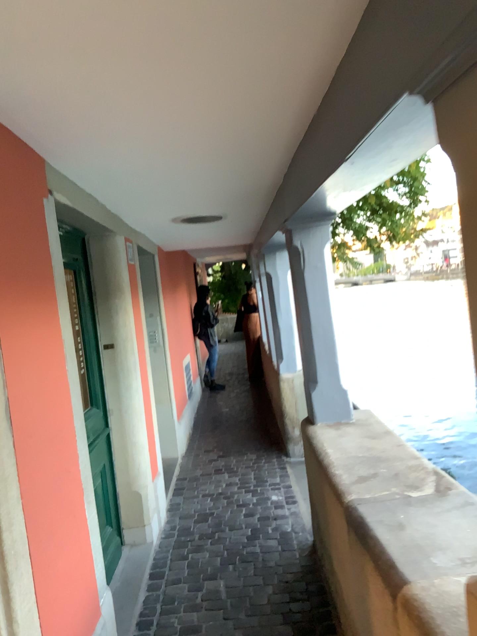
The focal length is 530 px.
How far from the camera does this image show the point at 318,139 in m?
1.79

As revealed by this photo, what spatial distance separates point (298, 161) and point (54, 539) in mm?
1632

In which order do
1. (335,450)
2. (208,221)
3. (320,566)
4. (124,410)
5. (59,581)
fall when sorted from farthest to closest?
1. (208,221)
2. (124,410)
3. (320,566)
4. (335,450)
5. (59,581)

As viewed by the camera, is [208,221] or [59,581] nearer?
[59,581]

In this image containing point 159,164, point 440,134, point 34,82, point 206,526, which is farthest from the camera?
point 206,526

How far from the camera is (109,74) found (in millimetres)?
1358

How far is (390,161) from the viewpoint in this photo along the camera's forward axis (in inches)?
63.6

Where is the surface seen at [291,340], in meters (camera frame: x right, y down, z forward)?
(0.46, 0.25, 4.58)

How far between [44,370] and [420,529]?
1.25 metres

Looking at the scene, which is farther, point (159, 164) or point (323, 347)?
point (323, 347)

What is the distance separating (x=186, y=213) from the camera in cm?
345

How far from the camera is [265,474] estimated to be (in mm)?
4328

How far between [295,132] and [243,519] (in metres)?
2.58

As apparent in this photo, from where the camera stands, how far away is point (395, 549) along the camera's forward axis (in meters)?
1.47

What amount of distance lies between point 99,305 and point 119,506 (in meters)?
1.22

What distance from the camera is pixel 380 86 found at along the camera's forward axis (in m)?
1.15

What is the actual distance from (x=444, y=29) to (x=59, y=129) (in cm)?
126

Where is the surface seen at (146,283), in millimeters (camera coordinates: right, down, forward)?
(-737, -226, 4301)

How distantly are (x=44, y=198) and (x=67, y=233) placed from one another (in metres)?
0.54

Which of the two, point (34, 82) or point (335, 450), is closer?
point (34, 82)

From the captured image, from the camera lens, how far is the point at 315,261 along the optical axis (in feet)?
9.44

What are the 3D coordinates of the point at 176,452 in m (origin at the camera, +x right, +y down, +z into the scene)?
(-0.56, 1.30, 4.87)

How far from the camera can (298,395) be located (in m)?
4.63
